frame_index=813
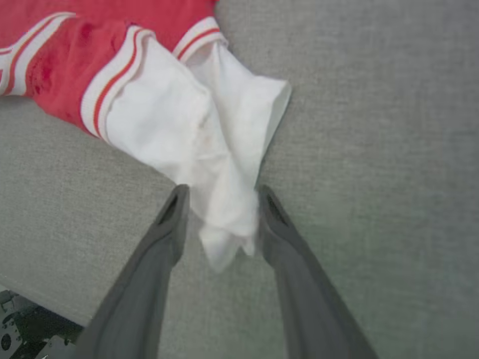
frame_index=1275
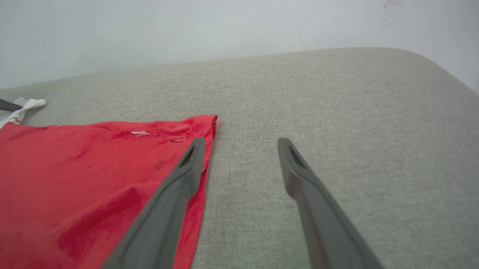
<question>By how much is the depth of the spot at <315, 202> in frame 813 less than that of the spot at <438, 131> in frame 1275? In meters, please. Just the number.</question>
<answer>0.053</answer>
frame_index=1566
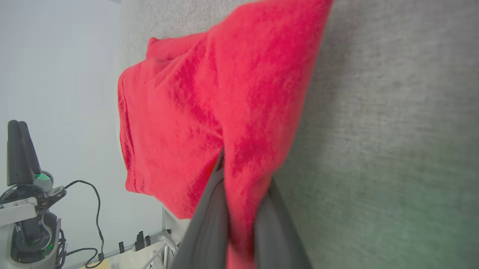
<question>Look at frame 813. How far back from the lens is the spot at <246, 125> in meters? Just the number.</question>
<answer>0.120</answer>
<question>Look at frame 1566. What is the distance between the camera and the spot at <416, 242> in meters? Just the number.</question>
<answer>0.072</answer>
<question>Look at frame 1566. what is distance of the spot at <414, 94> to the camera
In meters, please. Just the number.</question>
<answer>0.069</answer>
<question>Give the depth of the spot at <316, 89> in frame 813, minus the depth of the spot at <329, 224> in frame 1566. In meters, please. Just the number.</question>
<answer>0.027</answer>
